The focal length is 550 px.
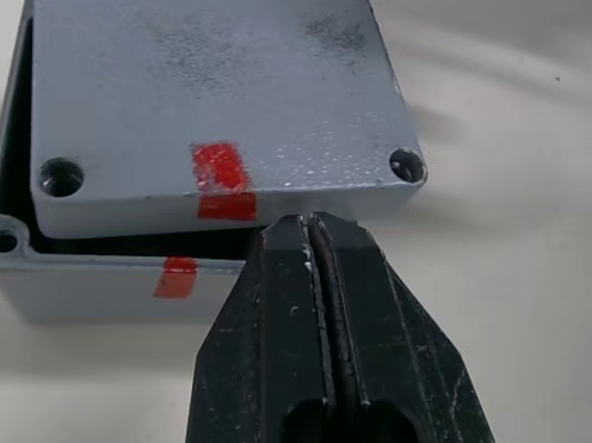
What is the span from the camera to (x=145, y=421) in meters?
0.127

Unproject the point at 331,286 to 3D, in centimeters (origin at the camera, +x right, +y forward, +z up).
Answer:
(0.5, 7.5, -0.9)

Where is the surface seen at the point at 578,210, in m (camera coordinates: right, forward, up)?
(0.098, 0.199, 0.004)

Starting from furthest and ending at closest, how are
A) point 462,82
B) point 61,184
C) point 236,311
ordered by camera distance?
point 462,82 > point 61,184 > point 236,311

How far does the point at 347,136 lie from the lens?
4.40 inches

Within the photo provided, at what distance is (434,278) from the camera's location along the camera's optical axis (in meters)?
0.170

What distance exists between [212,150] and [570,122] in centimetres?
17.0

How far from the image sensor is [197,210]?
10.4 centimetres

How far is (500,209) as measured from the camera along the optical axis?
0.619 ft

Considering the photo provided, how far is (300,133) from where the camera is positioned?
0.356 ft

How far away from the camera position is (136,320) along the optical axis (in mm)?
132

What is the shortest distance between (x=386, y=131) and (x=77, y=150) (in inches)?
2.41

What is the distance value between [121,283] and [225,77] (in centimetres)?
4.7

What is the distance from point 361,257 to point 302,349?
0.022 metres

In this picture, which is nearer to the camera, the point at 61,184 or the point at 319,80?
the point at 61,184

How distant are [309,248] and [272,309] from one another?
22 millimetres

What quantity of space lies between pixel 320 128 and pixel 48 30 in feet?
0.190

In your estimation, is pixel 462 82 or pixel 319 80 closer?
pixel 319 80

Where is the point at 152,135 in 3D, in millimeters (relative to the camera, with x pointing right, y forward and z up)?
(-27, 100, 16)

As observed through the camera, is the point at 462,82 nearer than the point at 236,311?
No

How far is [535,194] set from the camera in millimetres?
196

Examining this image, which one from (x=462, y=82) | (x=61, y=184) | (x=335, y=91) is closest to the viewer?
(x=61, y=184)

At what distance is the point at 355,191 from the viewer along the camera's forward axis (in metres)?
0.107
